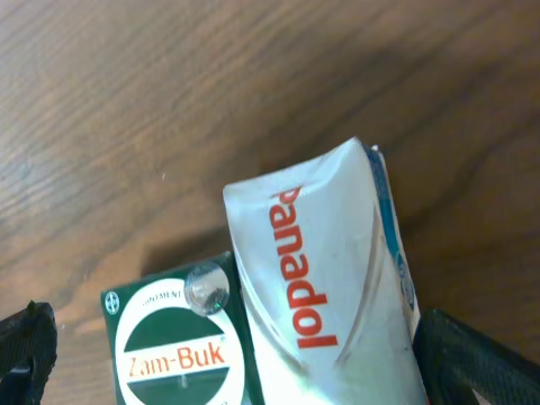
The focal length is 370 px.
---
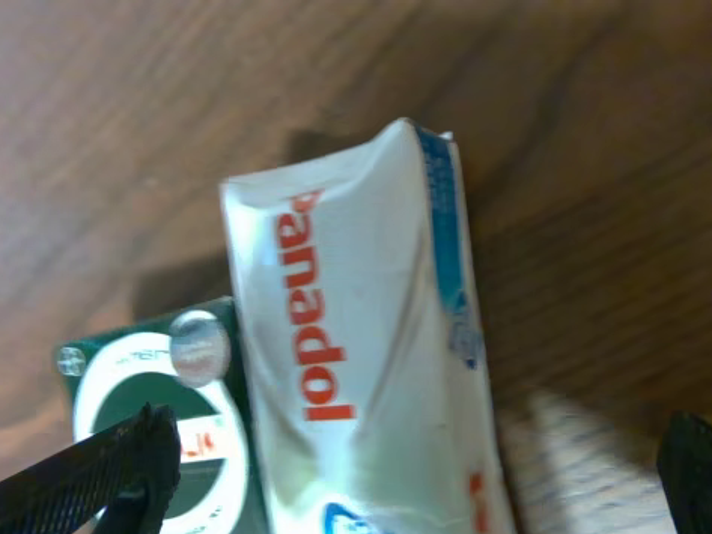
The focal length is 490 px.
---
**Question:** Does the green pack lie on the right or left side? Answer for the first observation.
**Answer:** left

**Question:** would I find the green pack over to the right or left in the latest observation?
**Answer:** left

